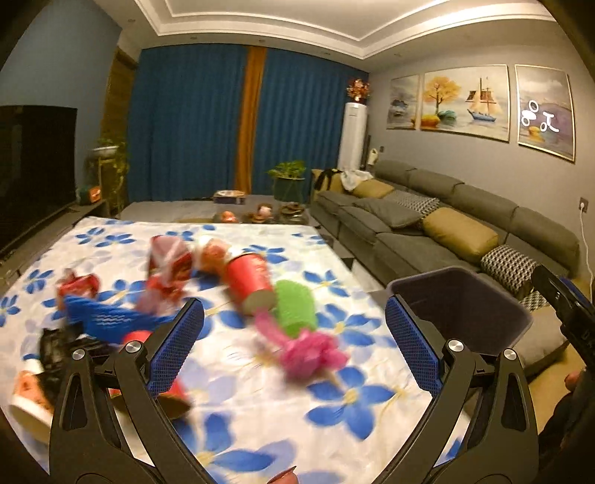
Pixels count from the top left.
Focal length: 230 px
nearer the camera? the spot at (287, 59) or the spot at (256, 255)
The spot at (256, 255).
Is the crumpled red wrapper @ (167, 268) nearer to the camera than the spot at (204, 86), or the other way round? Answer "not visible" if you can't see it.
The crumpled red wrapper @ (167, 268).
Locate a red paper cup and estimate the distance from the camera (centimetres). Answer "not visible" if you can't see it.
(249, 279), 32 centimeters
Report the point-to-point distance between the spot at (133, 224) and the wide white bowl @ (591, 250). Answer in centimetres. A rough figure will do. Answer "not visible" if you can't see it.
not visible
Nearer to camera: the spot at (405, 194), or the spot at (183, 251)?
The spot at (183, 251).
